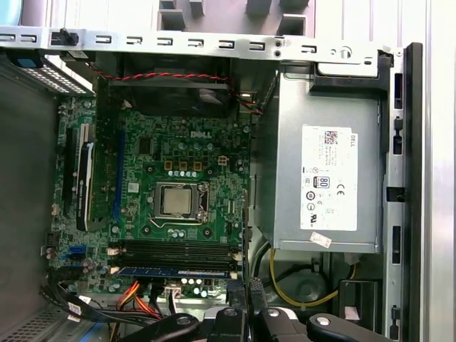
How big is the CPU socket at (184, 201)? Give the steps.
True size ≈ 6.5 cm
Endpoints: (154, 200), (207, 202)
Apparent size = √((207 − 154)² + (202 − 200)²) = 53 px
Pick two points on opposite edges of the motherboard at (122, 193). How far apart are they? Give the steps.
True size ≈ 23.7 cm
Endpoints: (55, 186), (243, 208)
Apparent size = √((243 − 55)² + (208 − 186)²) = 189 px
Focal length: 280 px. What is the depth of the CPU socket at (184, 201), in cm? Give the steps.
Depth = focal length × true size ÷ apparent size = 280 × 6.5 ÷ 53 = 34.3 cm
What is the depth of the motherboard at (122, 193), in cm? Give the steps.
Depth = focal length × true size ÷ apparent size = 280 × 23.7 ÷ 189 = 35.1 cm
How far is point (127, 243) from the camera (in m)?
0.342
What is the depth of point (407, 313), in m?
0.196
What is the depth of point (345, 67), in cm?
20.4
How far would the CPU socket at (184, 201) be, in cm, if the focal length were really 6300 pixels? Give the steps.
Depth = focal length × true size ÷ apparent size = 6300 × 6.5 ÷ 53 = 772.6 cm
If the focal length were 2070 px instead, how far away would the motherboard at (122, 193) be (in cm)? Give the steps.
Depth = focal length × true size ÷ apparent size = 2070 × 23.7 ÷ 189 = 259.6 cm
